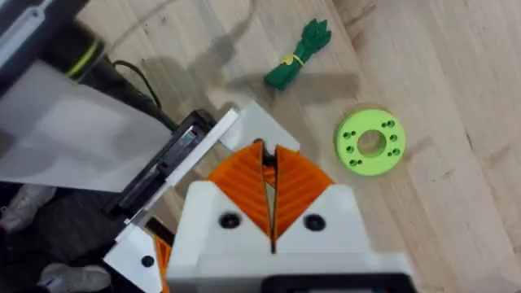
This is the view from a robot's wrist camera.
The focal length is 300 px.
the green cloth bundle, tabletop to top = 29 mm
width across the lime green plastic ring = 88 mm
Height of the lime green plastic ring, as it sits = 21 mm
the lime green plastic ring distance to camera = 386 mm
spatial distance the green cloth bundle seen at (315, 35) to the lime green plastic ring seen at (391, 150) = 175 mm
